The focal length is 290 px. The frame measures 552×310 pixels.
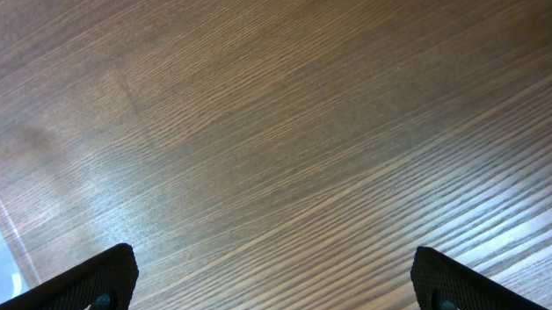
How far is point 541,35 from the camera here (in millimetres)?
262

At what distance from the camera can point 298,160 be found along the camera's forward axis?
0.275 m

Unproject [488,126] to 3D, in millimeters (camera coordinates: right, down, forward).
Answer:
(199, -27, 265)

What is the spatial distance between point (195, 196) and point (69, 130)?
0.481 feet

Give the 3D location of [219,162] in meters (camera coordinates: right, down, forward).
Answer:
(-0.055, 0.007, 0.279)

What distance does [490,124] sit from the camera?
0.265 meters

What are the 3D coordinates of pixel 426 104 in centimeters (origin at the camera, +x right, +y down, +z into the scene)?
(14.2, -4.7, 26.8)

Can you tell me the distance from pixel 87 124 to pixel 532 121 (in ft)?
1.411

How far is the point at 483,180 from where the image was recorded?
26.6cm

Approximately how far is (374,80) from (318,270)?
19.1 cm

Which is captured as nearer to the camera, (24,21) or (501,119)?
(501,119)

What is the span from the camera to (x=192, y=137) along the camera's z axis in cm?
28.1

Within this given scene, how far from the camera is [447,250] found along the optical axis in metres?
0.269

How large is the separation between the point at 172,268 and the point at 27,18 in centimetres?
29.5

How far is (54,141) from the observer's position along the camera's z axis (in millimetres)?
288

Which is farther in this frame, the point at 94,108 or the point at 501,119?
the point at 94,108

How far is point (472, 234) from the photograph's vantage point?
26.8 centimetres

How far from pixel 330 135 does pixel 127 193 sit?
0.210 metres

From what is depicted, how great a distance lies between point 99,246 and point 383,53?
0.340 meters

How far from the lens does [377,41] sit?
270 mm
